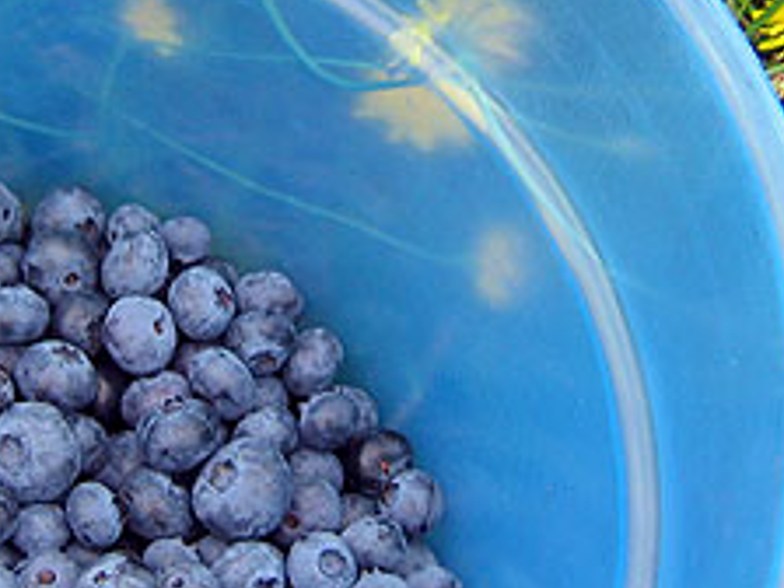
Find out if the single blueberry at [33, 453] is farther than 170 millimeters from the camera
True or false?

True.

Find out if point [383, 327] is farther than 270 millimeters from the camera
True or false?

True.

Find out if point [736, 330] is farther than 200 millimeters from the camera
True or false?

True.

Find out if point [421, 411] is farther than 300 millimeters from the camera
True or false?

True.

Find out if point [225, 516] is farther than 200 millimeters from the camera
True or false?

True.

